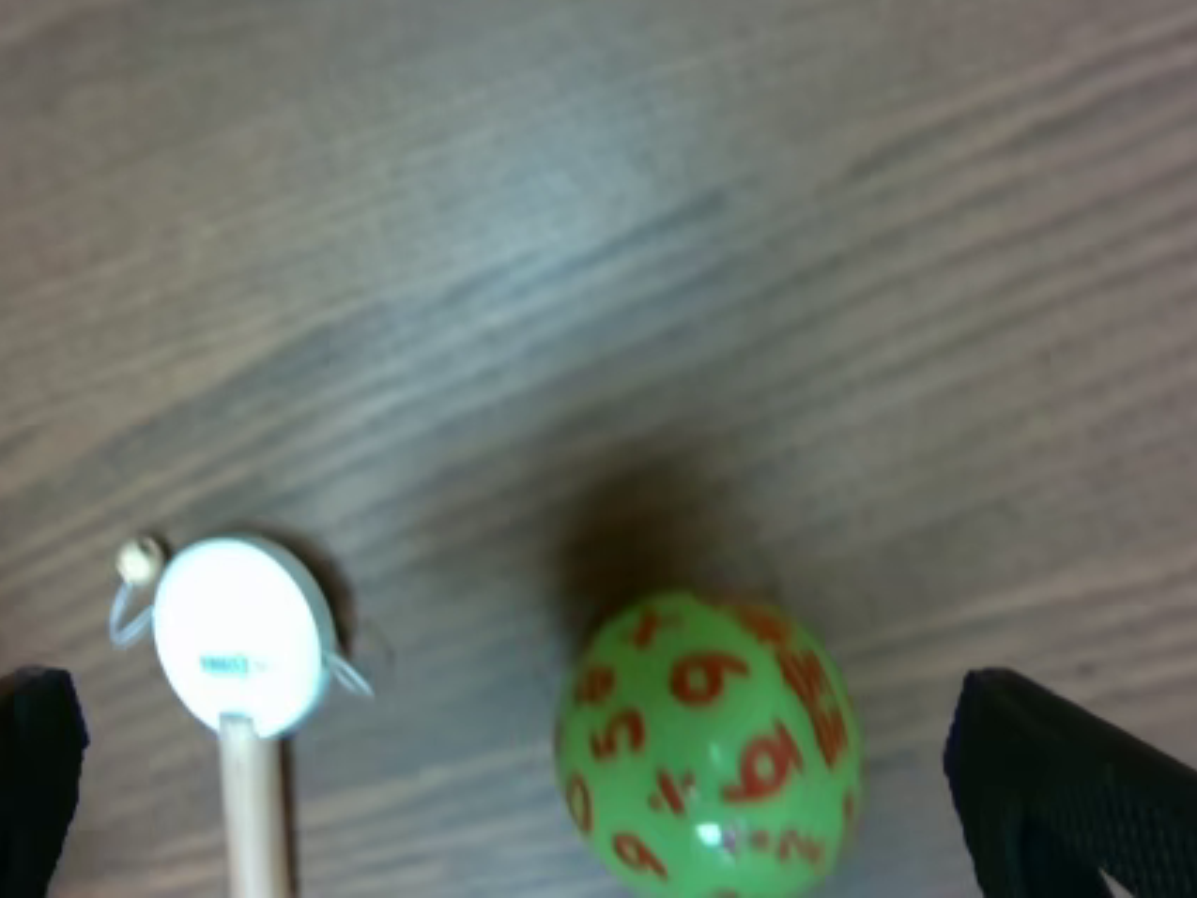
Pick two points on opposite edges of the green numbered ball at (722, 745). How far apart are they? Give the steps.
Real span ≈ 6.1 cm
Edges: (556, 745), (860, 745)
Span in pixels = 860 − 556 = 304 px
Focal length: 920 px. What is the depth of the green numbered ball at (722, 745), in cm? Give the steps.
Distance from the camera = focal length × real span ÷ span in pixels = 920 × 6.1 ÷ 304 = 18.5 cm
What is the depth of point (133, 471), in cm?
24.4
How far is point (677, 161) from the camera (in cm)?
23.1
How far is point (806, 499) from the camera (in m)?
0.231
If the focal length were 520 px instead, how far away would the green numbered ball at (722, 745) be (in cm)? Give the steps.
Distance from the camera = focal length × real span ÷ span in pixels = 520 × 6.1 ÷ 304 = 10.4 cm
